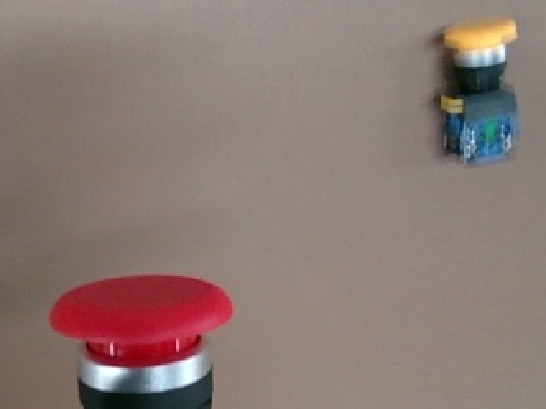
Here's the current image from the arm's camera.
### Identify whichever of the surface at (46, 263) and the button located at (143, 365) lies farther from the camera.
the surface at (46, 263)

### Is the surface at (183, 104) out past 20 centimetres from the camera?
yes

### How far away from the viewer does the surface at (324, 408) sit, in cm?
46.4 centimetres

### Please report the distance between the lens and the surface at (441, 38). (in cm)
39.6 centimetres

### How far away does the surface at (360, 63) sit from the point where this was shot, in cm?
39.0 centimetres

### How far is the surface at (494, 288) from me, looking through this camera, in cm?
46.1 centimetres

